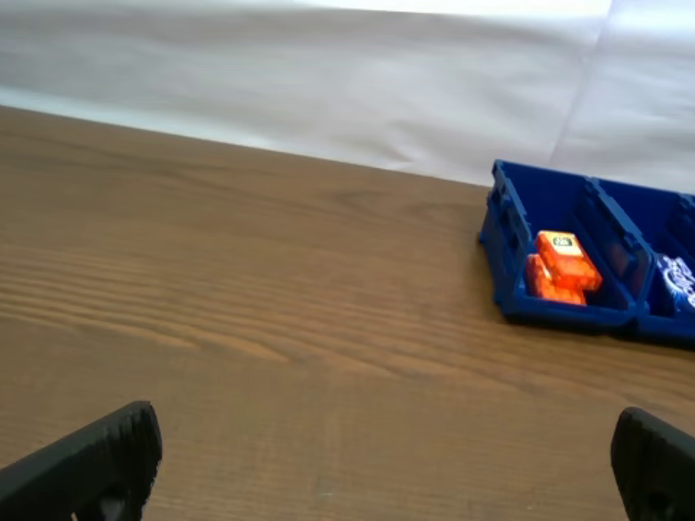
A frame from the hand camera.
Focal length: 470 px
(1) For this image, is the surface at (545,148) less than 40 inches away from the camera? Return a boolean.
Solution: True
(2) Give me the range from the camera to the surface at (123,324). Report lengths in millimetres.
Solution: Depth: 327 millimetres.
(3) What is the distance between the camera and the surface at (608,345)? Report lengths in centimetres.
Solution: Estimated at 37 centimetres.
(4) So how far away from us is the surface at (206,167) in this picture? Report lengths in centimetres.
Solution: Roughly 54 centimetres from the viewpoint.
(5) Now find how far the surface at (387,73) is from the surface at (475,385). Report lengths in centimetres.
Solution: My estimate is 38 centimetres.
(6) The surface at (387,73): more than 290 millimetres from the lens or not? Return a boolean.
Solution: True
